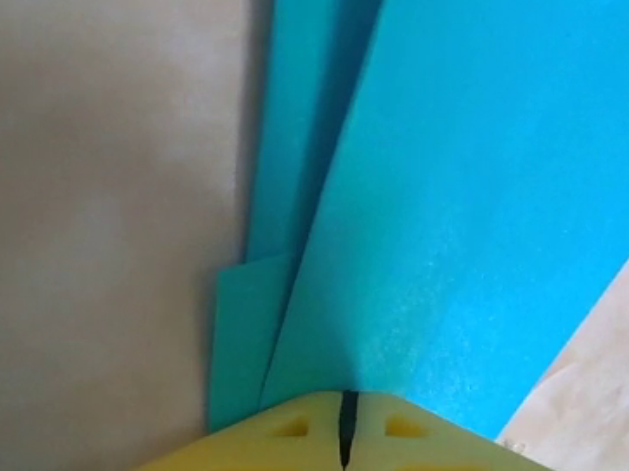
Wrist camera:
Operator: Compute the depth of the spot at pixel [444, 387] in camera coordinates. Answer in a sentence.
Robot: The depth of the spot at pixel [444, 387] is 107 mm.
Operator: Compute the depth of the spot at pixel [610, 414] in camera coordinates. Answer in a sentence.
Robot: The depth of the spot at pixel [610, 414] is 151 mm.
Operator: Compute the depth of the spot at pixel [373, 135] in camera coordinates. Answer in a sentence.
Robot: The depth of the spot at pixel [373, 135] is 79 mm.
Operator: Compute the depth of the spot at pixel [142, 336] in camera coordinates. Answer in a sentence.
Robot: The depth of the spot at pixel [142, 336] is 74 mm.
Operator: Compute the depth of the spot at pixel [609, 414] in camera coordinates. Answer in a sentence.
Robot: The depth of the spot at pixel [609, 414] is 150 mm.
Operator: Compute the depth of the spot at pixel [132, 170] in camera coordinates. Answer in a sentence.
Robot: The depth of the spot at pixel [132, 170] is 66 mm.
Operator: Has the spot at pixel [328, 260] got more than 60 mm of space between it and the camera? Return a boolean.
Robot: True
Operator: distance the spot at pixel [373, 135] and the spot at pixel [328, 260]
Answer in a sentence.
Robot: The actual distance between the spot at pixel [373, 135] and the spot at pixel [328, 260] is close to 16 mm.
